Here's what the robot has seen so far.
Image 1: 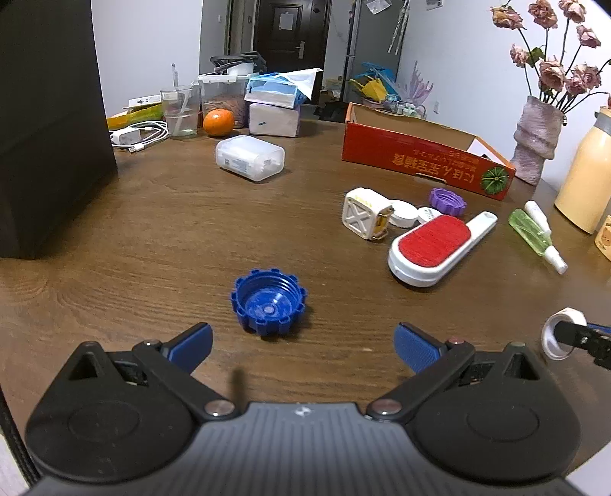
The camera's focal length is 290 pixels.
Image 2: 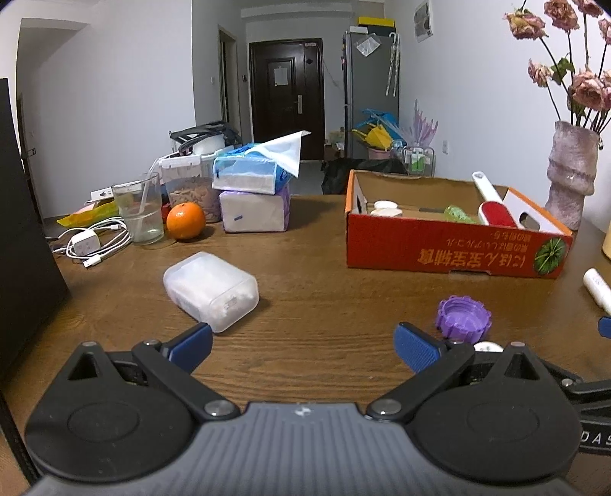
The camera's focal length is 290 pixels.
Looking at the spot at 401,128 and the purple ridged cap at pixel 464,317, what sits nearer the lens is the purple ridged cap at pixel 464,317.
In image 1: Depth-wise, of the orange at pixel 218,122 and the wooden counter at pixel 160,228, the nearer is the wooden counter.
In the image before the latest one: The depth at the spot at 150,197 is 33.2 cm.
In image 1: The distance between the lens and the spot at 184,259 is 25.2 cm.
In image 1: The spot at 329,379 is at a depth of 17.8 cm.
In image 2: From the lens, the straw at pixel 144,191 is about 39.3 cm away.
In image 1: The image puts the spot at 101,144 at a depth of 34.8 cm.
